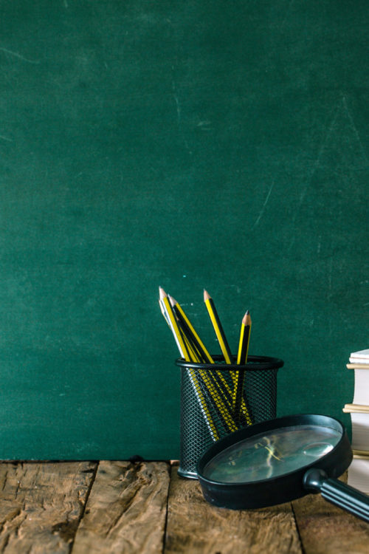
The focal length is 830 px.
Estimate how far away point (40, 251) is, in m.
0.824
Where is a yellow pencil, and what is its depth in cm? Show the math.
Location: (187, 357)
Endpoints: (160, 286), (216, 439)
Apparent size = √((216 - 160)² + (439 - 286)²) = 163 px
True size ≈ 14.6 cm
Distance = focal length × true size / apparent size = 830 × 14.6 / 163 = 74.3 cm
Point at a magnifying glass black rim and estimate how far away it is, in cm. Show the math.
Location: (280, 481)
Endpoints: (203, 490), (347, 440)
Apparent size = √((347 - 203)² + (490 - 440)²) = 152 px
True size ≈ 11.6 cm
Distance = focal length × true size / apparent size = 830 × 11.6 / 152 = 63.3 cm
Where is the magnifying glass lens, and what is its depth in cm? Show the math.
Location: (271, 454)
Endpoints: (203, 473), (342, 433)
Apparent size = √((342 - 203)² + (473 - 433)²) = 145 px
True size ≈ 11.7 cm
Distance = focal length × true size / apparent size = 830 × 11.7 / 145 = 67.0 cm
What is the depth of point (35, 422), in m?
0.822
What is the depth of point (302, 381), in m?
0.813
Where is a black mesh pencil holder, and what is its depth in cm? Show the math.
Location: (223, 402)
Endpoints: (178, 468), (274, 357)
Apparent size = √((274 - 178)² + (468 - 357)²) = 147 px
True size ≈ 13.1 cm
Distance = focal length × true size / apparent size = 830 × 13.1 / 147 = 74.0 cm
